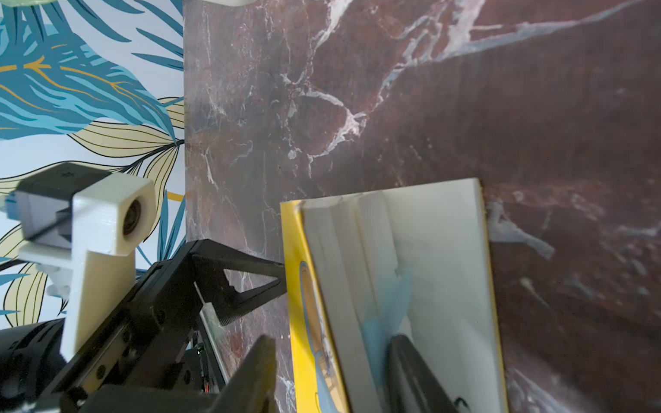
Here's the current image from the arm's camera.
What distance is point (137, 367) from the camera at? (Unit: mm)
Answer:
approx. 168 millimeters
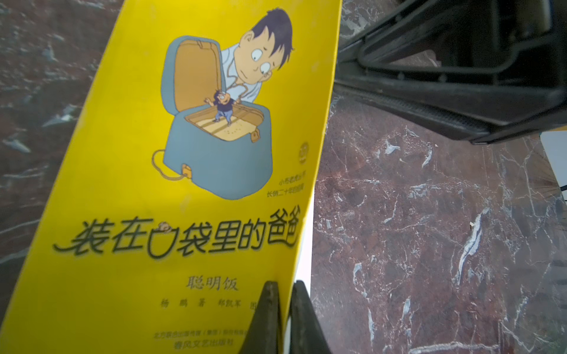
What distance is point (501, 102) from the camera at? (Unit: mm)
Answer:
approx. 76 millimeters
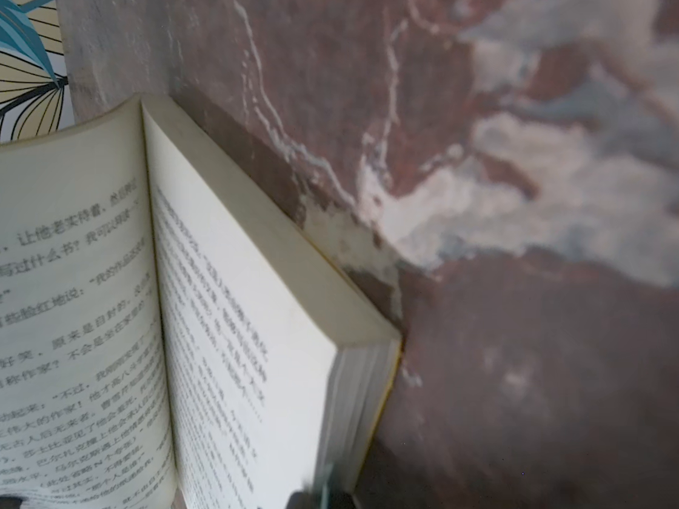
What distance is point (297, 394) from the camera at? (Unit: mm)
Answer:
approx. 82 millimeters
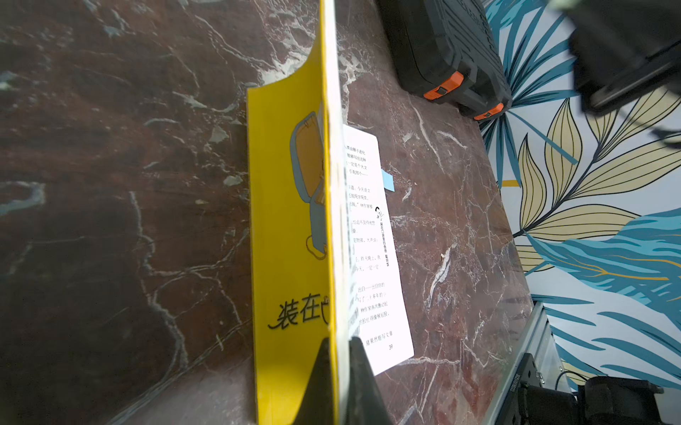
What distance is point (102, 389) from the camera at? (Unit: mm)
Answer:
approx. 108 millimeters
